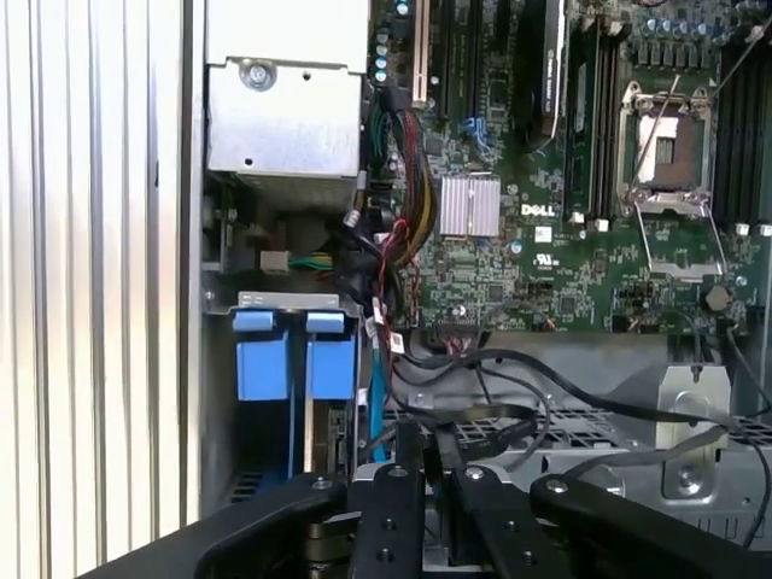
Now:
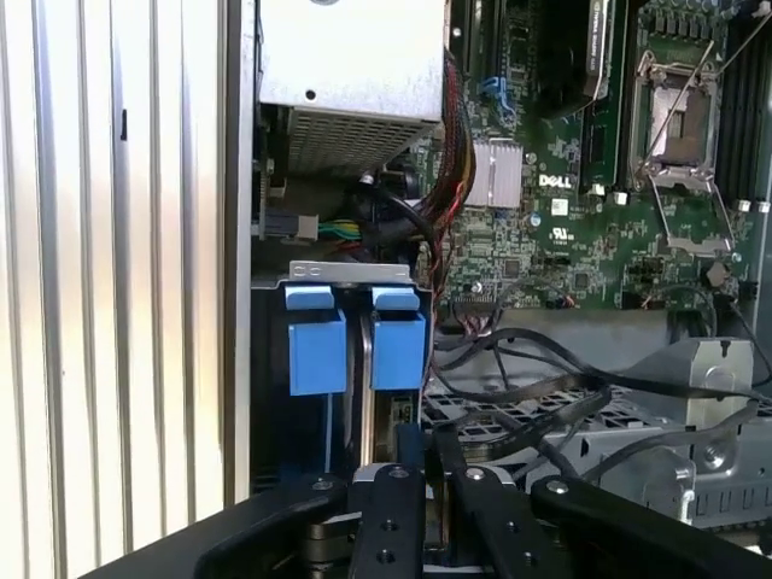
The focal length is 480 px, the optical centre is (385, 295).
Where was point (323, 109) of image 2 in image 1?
[259, 172]
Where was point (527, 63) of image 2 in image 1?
[507, 102]
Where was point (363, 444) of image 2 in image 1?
[306, 445]
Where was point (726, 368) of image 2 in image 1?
[699, 393]
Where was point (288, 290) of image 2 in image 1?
[238, 315]
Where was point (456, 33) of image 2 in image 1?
[434, 81]
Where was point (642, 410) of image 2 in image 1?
[618, 432]
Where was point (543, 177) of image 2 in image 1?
[525, 207]
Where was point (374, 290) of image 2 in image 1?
[309, 315]
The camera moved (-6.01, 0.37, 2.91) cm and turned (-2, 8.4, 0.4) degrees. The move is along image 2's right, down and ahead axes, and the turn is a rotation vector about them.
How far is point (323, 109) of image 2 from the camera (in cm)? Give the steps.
Match in image 1: (259, 172)
Lens distortion: small
Without the rotation = (259, 172) rotated by (2, -8.4, -0.4) degrees = (177, 148)
Disparity in x = 177 - 323 = -146 px
Pixels from centre = 177 - 385 = -208 px
Depth = (focal length * move right - pixels from centre * move ahead) / disparity = (480 * (-6.01) - (-208) * 2.91) / (-146) = (-2884.8 - (-605.28)) / (-146) = -2279.52 / (-146) = 15.6 cm
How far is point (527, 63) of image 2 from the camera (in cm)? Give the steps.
Match in image 1: (507, 102)
Lens distortion: small
Without the rotation = (507, 102) rotated by (2, -8.4, -0.4) degrees = (434, 87)
Disparity in x = 434 - 527 = -93 px
Pixels from centre = 434 - 385 = 49 px
Depth = (focal length * move right - pixels from centre * move ahead) / disparity = (480 * (-6.01) - 49 * 2.91) / (-93) = (-2884.8 - 142.59) / (-93) = -3027.39 / (-93) = 32.6 cm
